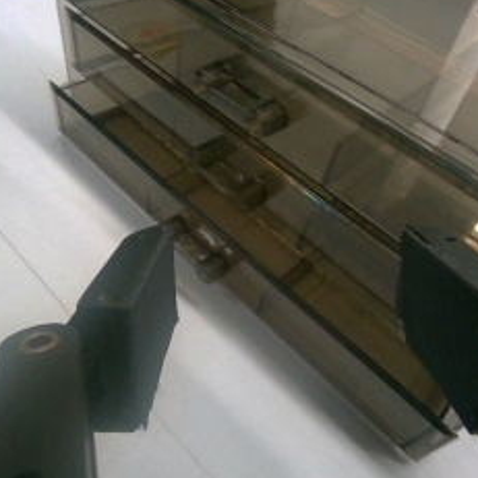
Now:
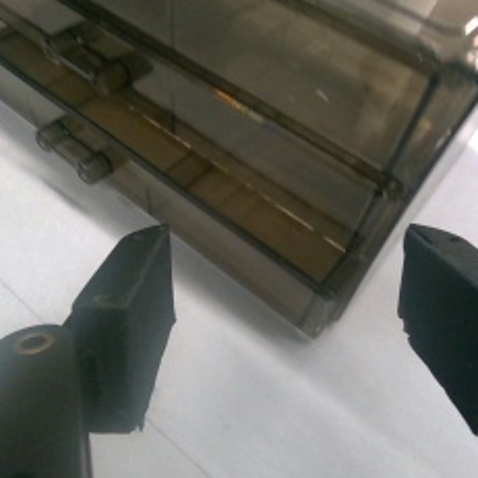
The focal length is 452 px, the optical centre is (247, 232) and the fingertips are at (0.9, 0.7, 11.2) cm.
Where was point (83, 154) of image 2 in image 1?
[202, 253]
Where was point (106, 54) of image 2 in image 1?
[244, 171]
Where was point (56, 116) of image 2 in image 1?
[176, 211]
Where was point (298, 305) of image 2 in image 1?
[399, 424]
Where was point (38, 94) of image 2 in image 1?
[159, 186]
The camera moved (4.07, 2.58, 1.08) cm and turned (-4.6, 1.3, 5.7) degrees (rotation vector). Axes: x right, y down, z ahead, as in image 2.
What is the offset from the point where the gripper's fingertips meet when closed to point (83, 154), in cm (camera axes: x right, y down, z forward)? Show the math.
In image 1: (202, 253)
Lens distortion: small
Without the rotation = (202, 253) rotated by (4.6, -1.3, -5.7) degrees = (192, 222)
Shift in x = 192 - 83 = 109 px
Pixels from centre = 192 - 247 = -55 px
Depth = (focal length · move right - pixels from centre · move ahead) / shift = (452 · 4.07 - (-55) · 1.08) / 109 = (1839.64 - (-59.4)) / 109 = 1899.04 / 109 = 17.4 cm
Right of the camera = (x - centre x) · depth / focal length = (83 - 247) · 17.4 / 452 = -6.3 cm
Down from the camera = (y - centre y) · depth / focal length = (154 - 232) · 17.4 / 452 = -3.0 cm
Offset = (right, down, depth) - fingertips = (-6.3, -3.0, 17.4) - (0.9, 0.7, 11.2) = (-7.2, -3.7, 6.2) cm
Would the fingertips close on that exact spot? no
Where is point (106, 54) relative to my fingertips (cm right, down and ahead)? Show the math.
In image 1: (244, 171)
Lens distortion: small
Without the rotation = (244, 171) rotated by (4.6, -1.3, -5.7) degrees = (226, 135)
Shift in x = 226 - 106 = 120 px
Pixels from centre = 226 - 247 = -21 px
Depth = (focal length · move right - pixels from centre · move ahead) / shift = (452 · 4.07 - (-21) · 1.08) / 120 = (1839.64 - (-22.68)) / 120 = 1862.32 / 120 = 15.5 cm
Right of the camera = (x - centre x) · depth / focal length = (106 - 247) · 15.5 / 452 = -4.8 cm
Down from the camera = (y - centre y) · depth / focal length = (54 - 232) · 15.5 / 452 = -6.1 cm
Offset = (right, down, depth) - fingertips = (-4.8, -6.1, 15.5) - (0.9, 0.7, 11.2) = (-5.7, -6.8, 4.3) cm
Would the fingertips close on that exact spot? no
